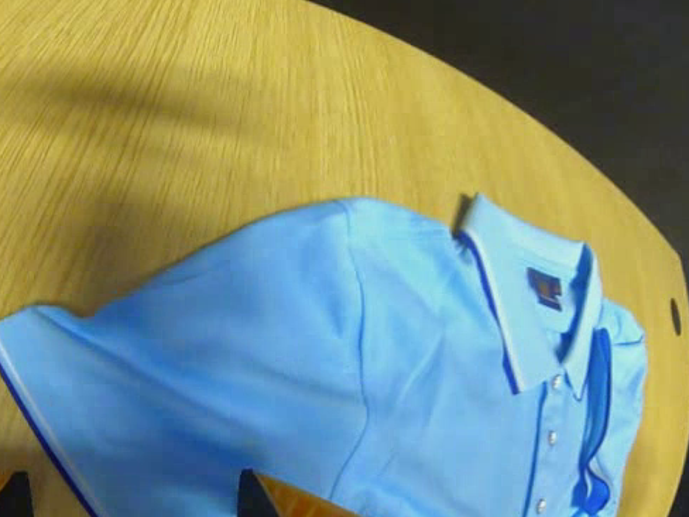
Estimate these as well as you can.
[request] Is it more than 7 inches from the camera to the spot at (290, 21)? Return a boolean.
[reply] True
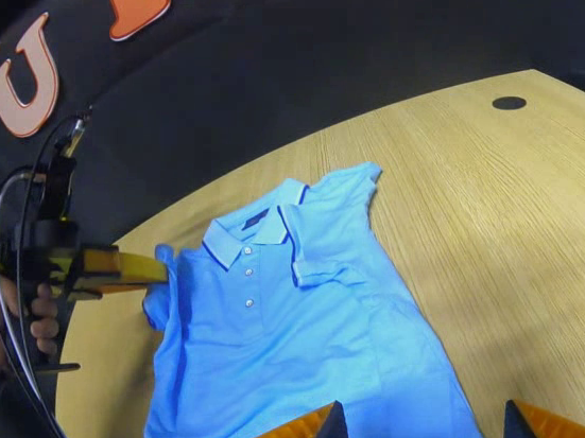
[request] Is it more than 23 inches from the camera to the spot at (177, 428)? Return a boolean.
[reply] False
